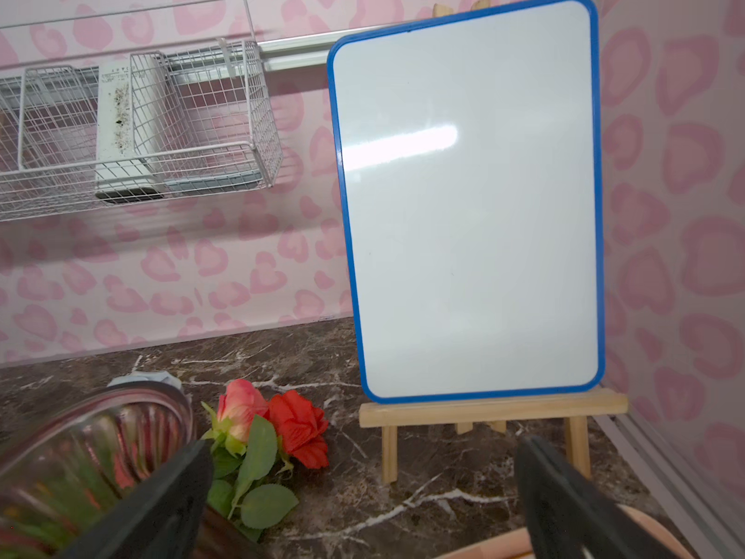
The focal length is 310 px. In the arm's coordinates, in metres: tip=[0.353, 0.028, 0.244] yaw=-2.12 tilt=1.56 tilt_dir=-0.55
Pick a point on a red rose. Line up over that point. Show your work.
Red rose: at (300, 424)
Going straight down, the gripper lands: below the image
Error right in the image ≈ -0.089 m
Error up in the image ≈ 0.170 m
Image right, in the arm's axes = (cos(yaw), sin(yaw)) = (cos(-2.12), sin(-2.12)) = (-0.522, -0.853)
Image up, in the arm's axes = (-sin(yaw), cos(yaw)) = (0.853, -0.522)
Move = error right × image right + error up × image up = -0.089 × (-0.522, -0.853) + 0.170 × (0.853, -0.522) = (0.191, -0.013) m
Target = tip + move = (0.353, 0.028) + (0.191, -0.013) = (0.544, 0.015) m
Distance to move = √(0.191² + (-0.013)²) = 0.191 m
Lined up before moving (within 0.02 m)? 0.191 ≥ 0.02, so no
